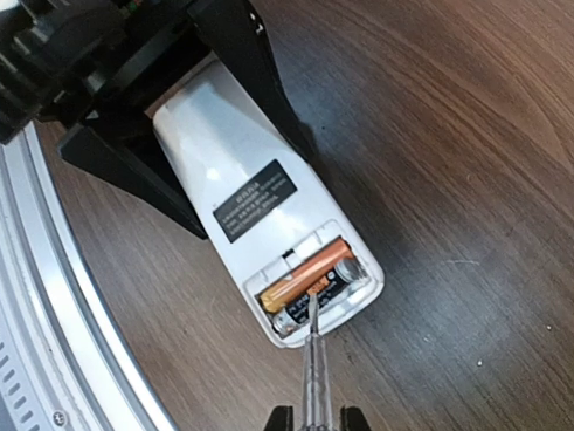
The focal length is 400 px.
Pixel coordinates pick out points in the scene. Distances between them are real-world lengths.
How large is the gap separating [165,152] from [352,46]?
0.456 feet

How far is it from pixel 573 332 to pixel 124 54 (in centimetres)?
24.8

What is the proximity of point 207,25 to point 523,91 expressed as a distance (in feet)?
0.621

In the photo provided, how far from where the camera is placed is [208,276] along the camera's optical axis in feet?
0.713

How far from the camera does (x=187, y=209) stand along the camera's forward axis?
6.72 inches

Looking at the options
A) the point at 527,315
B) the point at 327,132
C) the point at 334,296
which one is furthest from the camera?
the point at 327,132

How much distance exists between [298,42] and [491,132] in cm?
13.6

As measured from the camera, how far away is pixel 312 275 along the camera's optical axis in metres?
0.154

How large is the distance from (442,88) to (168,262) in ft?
0.631

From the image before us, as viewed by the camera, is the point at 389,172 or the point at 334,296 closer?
the point at 334,296

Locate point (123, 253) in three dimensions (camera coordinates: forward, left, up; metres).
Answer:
(0.234, 0.103, -0.024)

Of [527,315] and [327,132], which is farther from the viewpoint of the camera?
[327,132]

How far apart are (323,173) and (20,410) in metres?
0.270

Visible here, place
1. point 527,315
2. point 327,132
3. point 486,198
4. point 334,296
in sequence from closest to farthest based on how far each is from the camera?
1. point 334,296
2. point 527,315
3. point 486,198
4. point 327,132

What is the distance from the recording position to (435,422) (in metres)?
0.171

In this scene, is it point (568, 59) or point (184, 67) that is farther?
point (568, 59)

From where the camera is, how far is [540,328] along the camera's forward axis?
171 mm

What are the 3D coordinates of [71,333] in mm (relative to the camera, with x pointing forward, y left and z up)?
(228, 142, -77)

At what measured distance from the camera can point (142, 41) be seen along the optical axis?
132 millimetres

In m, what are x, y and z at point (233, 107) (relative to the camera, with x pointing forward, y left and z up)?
(0.169, 0.024, 0.047)

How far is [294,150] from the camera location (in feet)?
0.525

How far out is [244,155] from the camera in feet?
0.542

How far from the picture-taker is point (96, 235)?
242 mm
